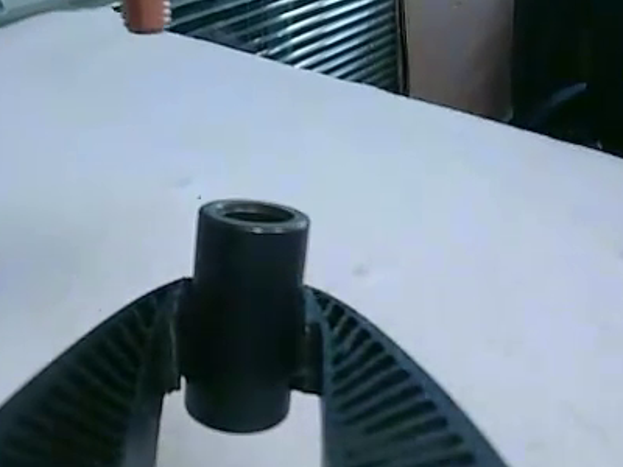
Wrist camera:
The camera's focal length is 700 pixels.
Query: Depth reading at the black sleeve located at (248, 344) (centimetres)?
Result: ~12.5 cm
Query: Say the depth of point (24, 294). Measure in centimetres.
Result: ~32.9 cm
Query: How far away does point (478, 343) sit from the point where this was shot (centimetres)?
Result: ~30.6 cm
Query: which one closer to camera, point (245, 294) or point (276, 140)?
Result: point (245, 294)
